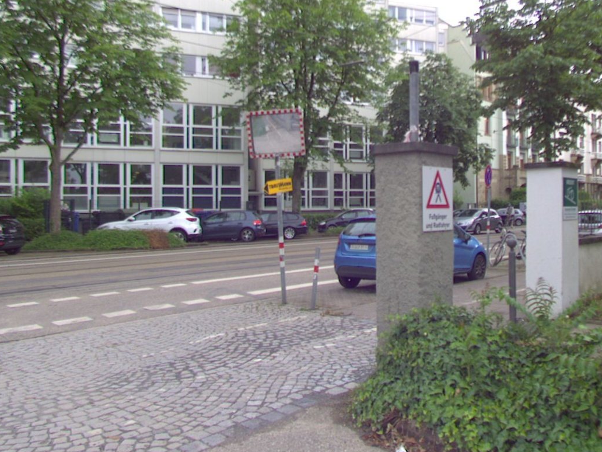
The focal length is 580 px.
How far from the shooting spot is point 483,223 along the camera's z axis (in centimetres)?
3194

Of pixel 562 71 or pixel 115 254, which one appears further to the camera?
pixel 115 254

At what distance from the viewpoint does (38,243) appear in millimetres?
23017

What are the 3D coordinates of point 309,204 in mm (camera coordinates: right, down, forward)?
(753, -1714, 47719)

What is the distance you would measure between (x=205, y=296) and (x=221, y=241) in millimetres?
16163

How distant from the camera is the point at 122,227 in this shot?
2484 centimetres

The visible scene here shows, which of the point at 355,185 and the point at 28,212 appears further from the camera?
the point at 355,185

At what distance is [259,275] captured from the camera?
13755 millimetres

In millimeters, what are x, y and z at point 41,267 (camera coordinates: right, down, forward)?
(-7164, 1103, 16806)

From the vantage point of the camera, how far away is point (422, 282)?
10556 mm

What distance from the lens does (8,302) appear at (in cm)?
1043

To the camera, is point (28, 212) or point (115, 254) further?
point (28, 212)

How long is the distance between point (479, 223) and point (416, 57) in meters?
28.7

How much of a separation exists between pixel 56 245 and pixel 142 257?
4.49 meters

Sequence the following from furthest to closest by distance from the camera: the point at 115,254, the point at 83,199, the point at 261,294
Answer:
the point at 83,199 > the point at 115,254 > the point at 261,294

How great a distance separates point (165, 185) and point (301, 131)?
33.1m

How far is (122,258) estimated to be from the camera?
19821 millimetres

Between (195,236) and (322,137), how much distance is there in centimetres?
1043

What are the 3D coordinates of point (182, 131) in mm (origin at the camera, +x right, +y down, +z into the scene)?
(-7309, -5748, 36624)

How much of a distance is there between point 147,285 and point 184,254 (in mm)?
9466

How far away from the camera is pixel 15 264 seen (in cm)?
1820

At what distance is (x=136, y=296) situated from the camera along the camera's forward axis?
35.6ft

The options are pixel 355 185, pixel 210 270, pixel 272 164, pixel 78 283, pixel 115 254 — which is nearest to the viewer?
pixel 78 283
